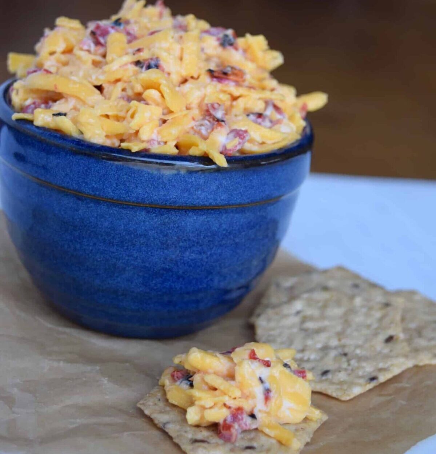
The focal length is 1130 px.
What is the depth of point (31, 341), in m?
0.316
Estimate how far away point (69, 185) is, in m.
0.296
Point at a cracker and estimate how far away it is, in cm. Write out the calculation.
Position in the image: (341, 338)
Endpoints: (255, 322), (408, 350)
Apparent size = sqrt((408 - 255)^2 + (350 - 322)^2) = 156 px
Real size: about 4.6 cm
Depth = focal length * real size / apparent size = 1130 * 4.6 / 156 = 33.3 cm
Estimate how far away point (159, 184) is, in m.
0.292
